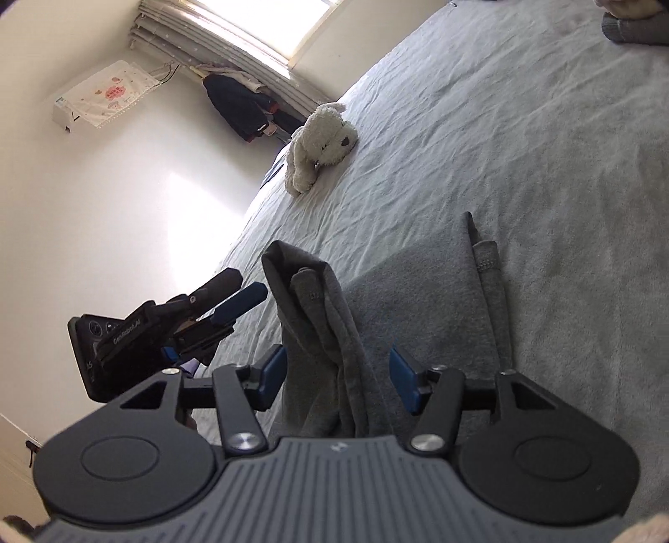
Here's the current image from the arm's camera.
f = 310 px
In the depth comparison of the point at x=484, y=164 and the point at x=388, y=207, the closer one is the point at x=484, y=164.
Of the point at x=137, y=277 and the point at x=179, y=351, the one sitting further away is the point at x=137, y=277.
The distance between the lens and the point at x=432, y=420 is 6.3 centimetres.
For the point at x=432, y=247 versus the point at x=380, y=372, closer to the camera is the point at x=380, y=372.
